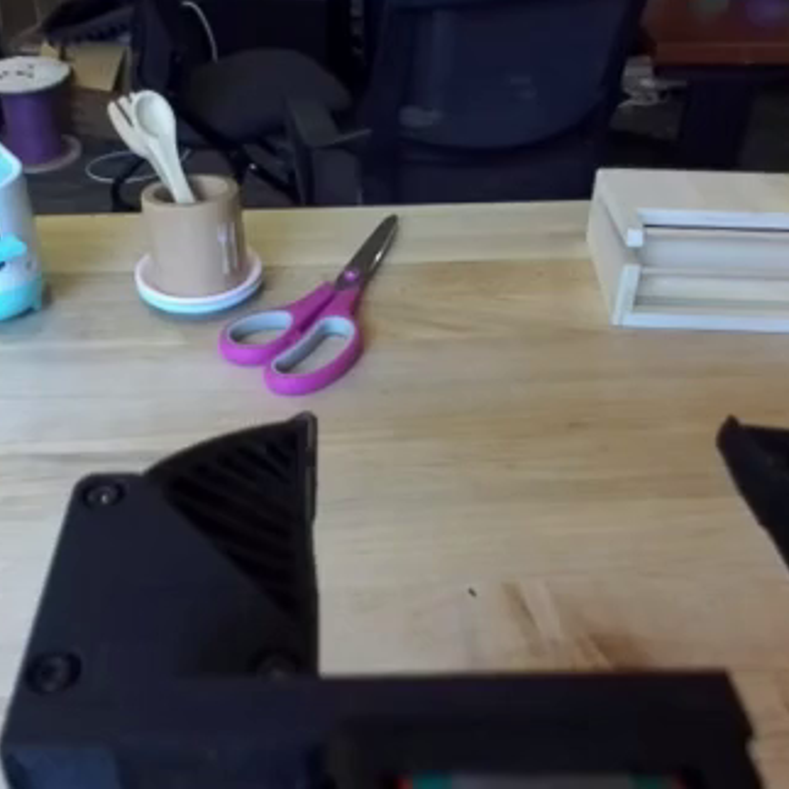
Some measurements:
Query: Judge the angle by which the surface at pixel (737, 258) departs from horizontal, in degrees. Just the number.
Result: 56
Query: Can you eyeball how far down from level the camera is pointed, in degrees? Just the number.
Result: 41
